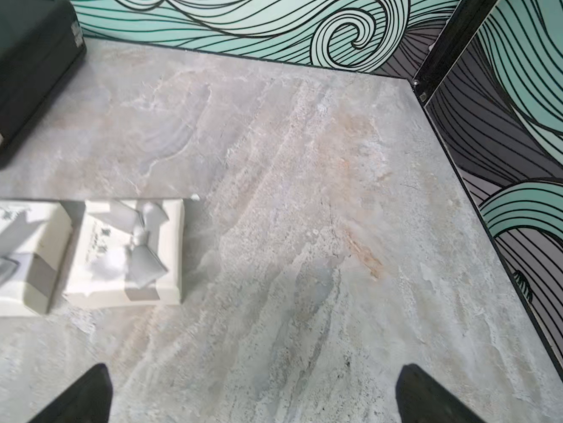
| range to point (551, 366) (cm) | 28.6 |
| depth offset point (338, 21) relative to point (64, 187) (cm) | 21.0 |
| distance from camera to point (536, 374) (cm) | 27.6 |
